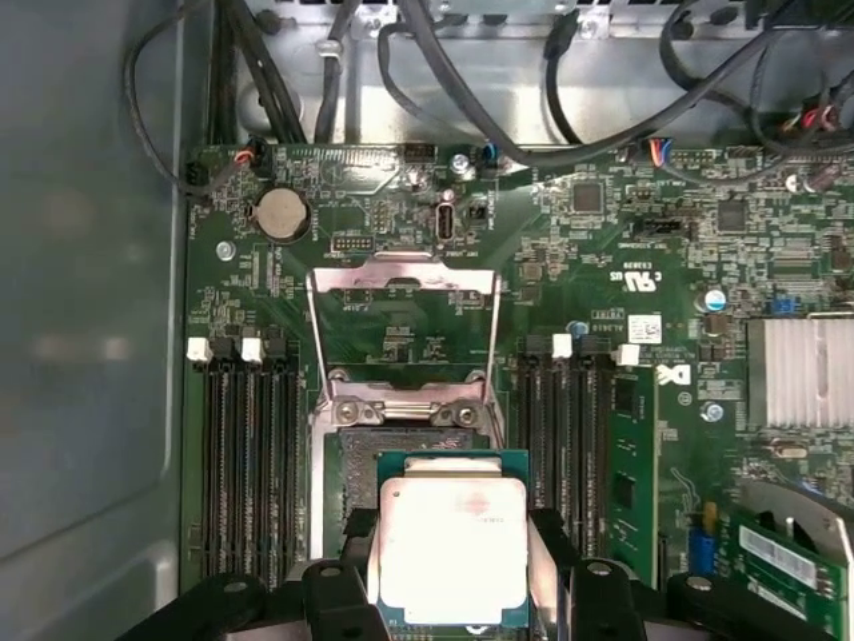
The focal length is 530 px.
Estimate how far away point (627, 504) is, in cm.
18.7
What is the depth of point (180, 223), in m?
0.211
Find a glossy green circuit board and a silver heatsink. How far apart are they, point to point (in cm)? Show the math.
Glossy green circuit board: at (611, 250), depth ≈ 21.2 cm
Silver heatsink: at (802, 357), depth ≈ 19.8 cm
Difference in the image plane ≈ 8.0 cm
Depth difference = 21.2 - 19.8 = 1.4 cm
Straight-line distance = √(difference in the image plane² + depth difference²) = √(8.0² + 1.4²) = 8.1 cm
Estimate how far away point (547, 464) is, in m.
0.206
